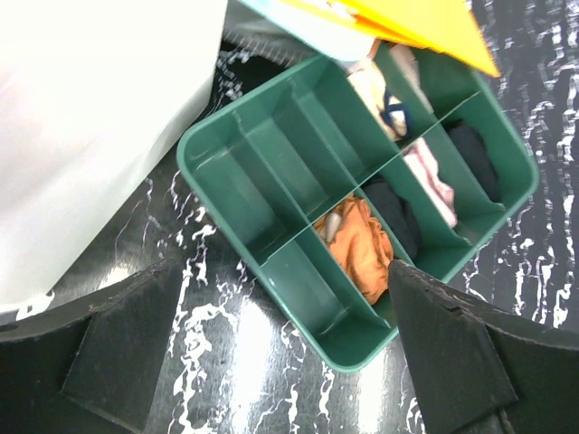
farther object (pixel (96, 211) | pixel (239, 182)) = pixel (239, 182)
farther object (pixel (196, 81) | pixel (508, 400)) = pixel (196, 81)
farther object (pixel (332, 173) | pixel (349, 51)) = pixel (332, 173)
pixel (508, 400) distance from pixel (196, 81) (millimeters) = 280
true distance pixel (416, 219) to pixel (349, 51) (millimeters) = 184
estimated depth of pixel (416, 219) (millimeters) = 371
